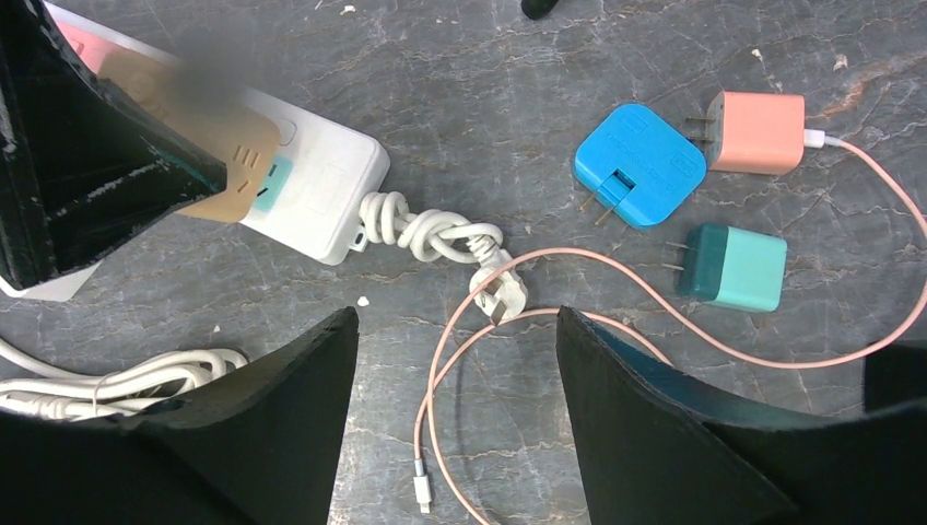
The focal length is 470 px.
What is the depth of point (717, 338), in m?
0.268
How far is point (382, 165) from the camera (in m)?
0.285
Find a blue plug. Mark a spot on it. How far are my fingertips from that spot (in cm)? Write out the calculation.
Where the fingertips would meet: pixel (457, 318), depth ≈ 14.9 cm
Blue plug: pixel (638, 164), depth ≈ 27.0 cm
Ahead = object depth − fingertip depth = 27.0 − 14.9 = 12.1 cm
Right of the fingertips ≈ 10.3 cm
Down from the fingertips ≈ -7.4 cm
Total distance = √(ahead² + right² + down²) = √(12.1² + 10.3² + (-7.4)²) = 17.5 cm
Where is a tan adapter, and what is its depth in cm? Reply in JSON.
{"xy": [236, 133], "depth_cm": 21.5}
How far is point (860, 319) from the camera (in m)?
0.261
